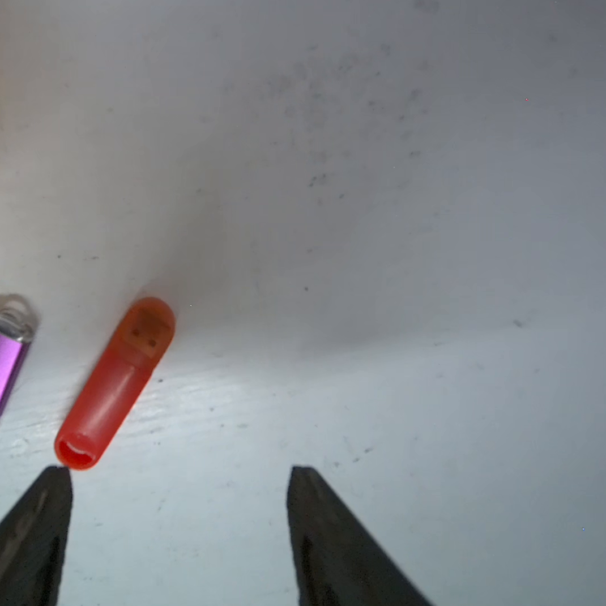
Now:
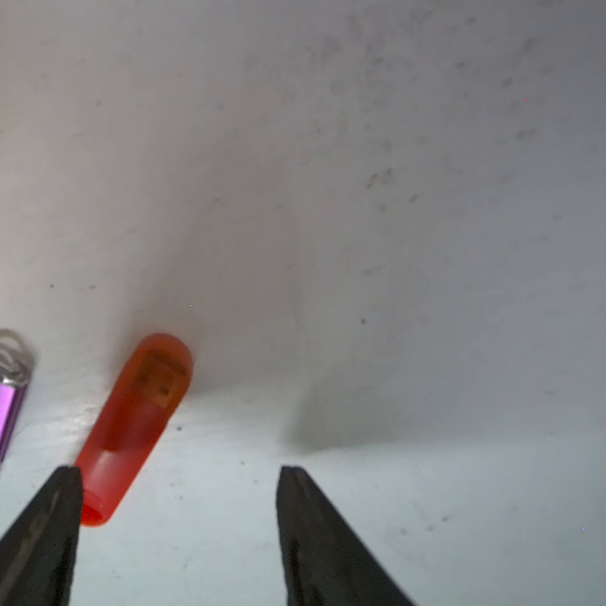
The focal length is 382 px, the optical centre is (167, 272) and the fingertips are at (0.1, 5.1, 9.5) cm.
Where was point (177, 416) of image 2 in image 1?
[160, 367]
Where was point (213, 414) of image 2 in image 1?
[188, 367]
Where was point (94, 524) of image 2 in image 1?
[84, 467]
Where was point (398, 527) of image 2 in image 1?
[332, 460]
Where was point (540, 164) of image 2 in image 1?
[425, 176]
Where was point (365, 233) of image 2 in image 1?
[307, 221]
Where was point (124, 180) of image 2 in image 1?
[125, 171]
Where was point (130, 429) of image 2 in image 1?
[121, 379]
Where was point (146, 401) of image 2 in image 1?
[136, 352]
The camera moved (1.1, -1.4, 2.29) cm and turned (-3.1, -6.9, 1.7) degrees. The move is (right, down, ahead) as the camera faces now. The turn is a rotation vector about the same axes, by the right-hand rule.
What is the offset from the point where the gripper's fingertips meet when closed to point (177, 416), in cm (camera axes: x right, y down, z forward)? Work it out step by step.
Same point in image 1: (160, 367)
Lens distortion: small
Without the rotation = (160, 367) rotated by (3.1, 6.9, -1.7) degrees = (208, 345)
Disparity in y = 345 - 416 = -71 px
Pixels from centre = 345 - 272 = 73 px
Depth = (focal length * move down - pixels from centre * move ahead) / disparity = (382 * (-1.4) - 73 * 2.29) / (-71) = (-534.8 - 167.17) / (-71) = -701.97 / (-71) = 9.9 cm
Right of the camera ≈ 0.3 cm
Down from the camera ≈ 3.5 cm
Offset = (right, down, depth) - fingertips = (0.3, 3.5, 9.9) - (0.1, 5.1, 9.5) = (0.2, -1.6, 0.4) cm
Is that point where the fingertips would close? maybe
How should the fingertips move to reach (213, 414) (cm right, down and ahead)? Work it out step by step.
Same point in image 1: (188, 367)
Lens distortion: small
Without the rotation = (188, 367) rotated by (3.1, 6.9, -1.7) degrees = (237, 345)
Disparity in y = 345 - 414 = -69 px
Pixels from centre = 345 - 272 = 73 px
Depth = (focal length * move down - pixels from centre * move ahead) / disparity = (382 * (-1.4) - 73 * 2.29) / (-69) = (-534.8 - 167.17) / (-69) = -701.97 / (-69) = 10.2 cm
Right of the camera ≈ 1.2 cm
Down from the camera ≈ 3.6 cm
Offset = (right, down, depth) - fingertips = (1.2, 3.6, 10.2) - (0.1, 5.1, 9.5) = (1.1, -1.5, 0.7) cm
Is that point where the fingertips would close? maybe
